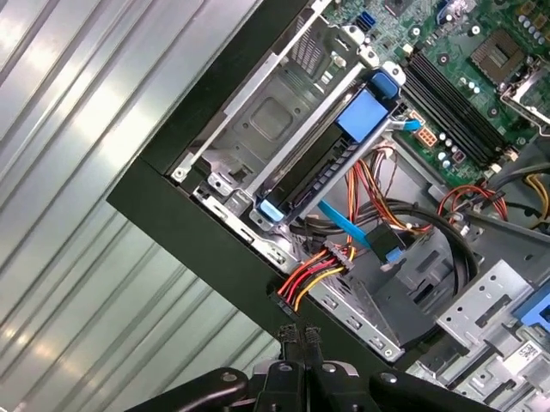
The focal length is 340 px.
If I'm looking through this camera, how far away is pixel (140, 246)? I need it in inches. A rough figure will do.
15

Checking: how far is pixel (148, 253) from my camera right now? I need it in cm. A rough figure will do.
39

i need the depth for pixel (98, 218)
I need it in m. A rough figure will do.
0.39

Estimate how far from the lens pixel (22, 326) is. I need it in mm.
413

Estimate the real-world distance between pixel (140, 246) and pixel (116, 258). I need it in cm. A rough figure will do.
3

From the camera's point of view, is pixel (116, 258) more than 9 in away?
Yep

